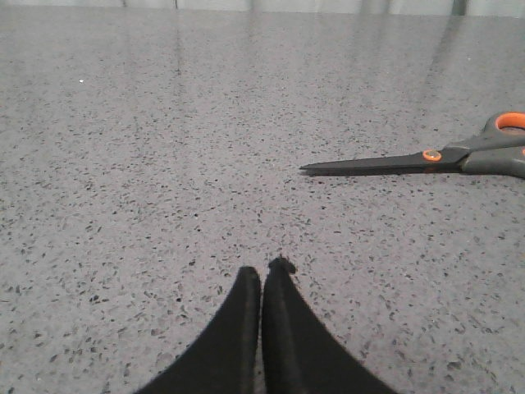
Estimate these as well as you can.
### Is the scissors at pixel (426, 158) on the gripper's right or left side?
right

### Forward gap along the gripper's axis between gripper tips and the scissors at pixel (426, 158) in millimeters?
134

